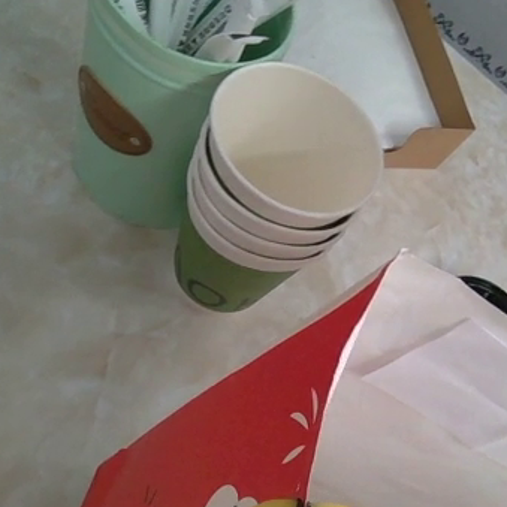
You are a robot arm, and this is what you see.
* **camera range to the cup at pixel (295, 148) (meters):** 0.31
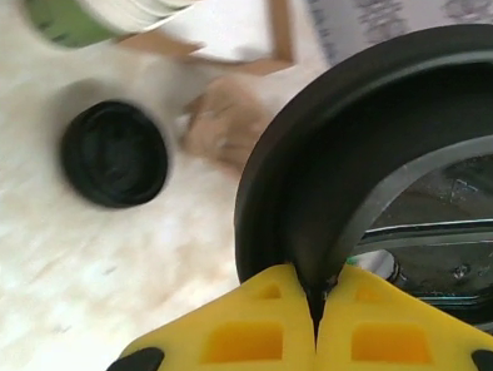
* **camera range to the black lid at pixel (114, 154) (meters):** 0.41
